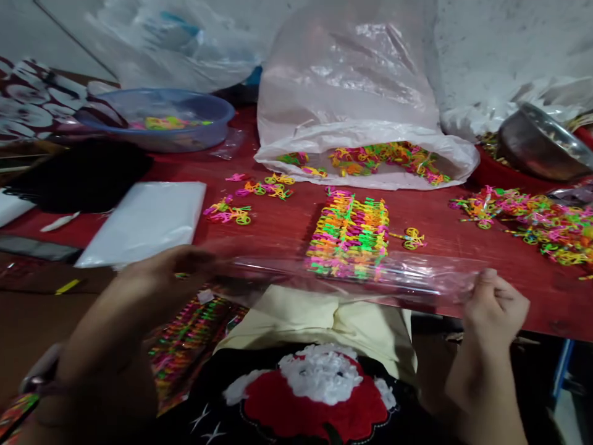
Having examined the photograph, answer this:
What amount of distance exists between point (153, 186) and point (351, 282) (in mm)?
551

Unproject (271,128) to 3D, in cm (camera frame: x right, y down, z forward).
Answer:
(-6.8, -37.2, 61.2)

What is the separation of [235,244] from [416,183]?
57.4 cm

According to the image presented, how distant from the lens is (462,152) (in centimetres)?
45.8

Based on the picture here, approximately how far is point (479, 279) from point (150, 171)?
0.814 metres

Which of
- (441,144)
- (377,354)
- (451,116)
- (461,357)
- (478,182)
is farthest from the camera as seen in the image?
(451,116)

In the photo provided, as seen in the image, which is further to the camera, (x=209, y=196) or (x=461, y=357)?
(x=209, y=196)

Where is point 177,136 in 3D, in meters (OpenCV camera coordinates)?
(-0.319, -0.317, 0.633)

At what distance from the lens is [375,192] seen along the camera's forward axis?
556 millimetres

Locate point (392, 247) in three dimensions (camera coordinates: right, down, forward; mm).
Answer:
(233, 79, 432)

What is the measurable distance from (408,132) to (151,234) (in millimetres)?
601

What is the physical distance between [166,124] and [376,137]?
2.404 ft

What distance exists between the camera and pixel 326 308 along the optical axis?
1.455 ft

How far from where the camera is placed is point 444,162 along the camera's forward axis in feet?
1.872

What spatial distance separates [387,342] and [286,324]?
0.211 metres

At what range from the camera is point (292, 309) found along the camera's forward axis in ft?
1.341

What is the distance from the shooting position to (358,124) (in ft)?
1.344

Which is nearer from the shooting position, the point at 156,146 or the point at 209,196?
the point at 209,196

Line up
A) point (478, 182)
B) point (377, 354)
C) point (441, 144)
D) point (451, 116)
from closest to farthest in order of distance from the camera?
point (377, 354)
point (441, 144)
point (478, 182)
point (451, 116)

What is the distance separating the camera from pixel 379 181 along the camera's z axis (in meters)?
0.580

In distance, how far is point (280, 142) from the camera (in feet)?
1.646

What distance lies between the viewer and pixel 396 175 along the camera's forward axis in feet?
1.960

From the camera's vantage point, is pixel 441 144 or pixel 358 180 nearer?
pixel 441 144
